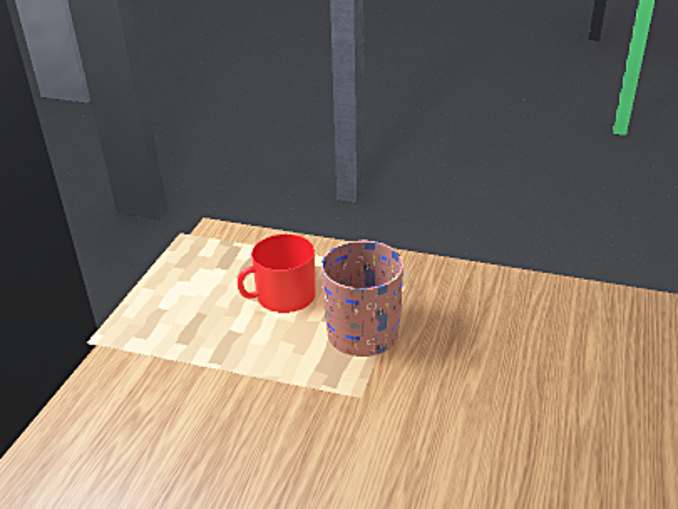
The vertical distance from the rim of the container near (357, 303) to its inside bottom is 11.8 centimeters.
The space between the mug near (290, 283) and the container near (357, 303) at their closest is 4.6 centimeters.
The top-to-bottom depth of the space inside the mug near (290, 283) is 7.6 centimeters.
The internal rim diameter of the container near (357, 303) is 10.7 centimeters.
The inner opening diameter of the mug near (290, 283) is 9.1 centimeters.
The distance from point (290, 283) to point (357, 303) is 14.8 centimeters.
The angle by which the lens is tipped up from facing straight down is 54°.
